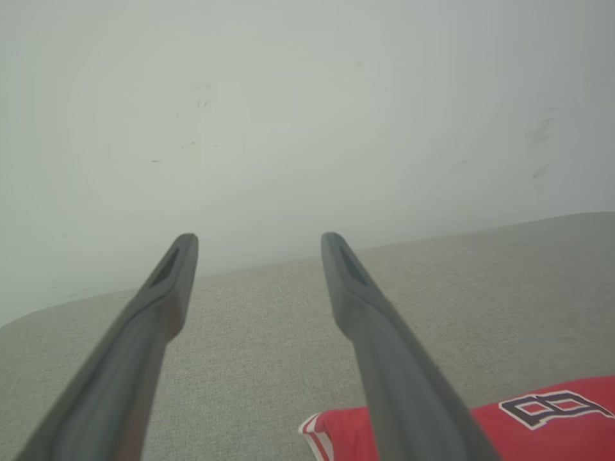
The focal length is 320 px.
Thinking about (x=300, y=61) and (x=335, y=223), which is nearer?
(x=300, y=61)

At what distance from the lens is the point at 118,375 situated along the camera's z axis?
0.192 feet

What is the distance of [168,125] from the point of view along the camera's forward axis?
0.547m

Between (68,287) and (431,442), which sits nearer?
(431,442)

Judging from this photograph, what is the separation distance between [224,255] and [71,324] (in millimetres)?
325

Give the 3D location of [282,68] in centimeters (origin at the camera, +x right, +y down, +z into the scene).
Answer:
(-4.4, -29.6, 55.8)

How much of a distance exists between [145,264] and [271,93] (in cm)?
43.7

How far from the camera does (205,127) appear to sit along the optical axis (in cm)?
56.5

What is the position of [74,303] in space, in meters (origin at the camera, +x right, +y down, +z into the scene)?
(-0.361, 0.114, 0.448)

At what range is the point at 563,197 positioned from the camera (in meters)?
0.841

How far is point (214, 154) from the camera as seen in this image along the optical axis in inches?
23.11

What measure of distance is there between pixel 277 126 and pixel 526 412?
0.533m

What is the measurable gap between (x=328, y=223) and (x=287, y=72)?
31.7 centimetres

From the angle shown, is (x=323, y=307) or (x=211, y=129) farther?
(x=211, y=129)

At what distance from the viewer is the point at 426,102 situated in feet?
2.133

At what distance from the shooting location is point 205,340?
33.7 centimetres

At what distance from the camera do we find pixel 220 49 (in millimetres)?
521
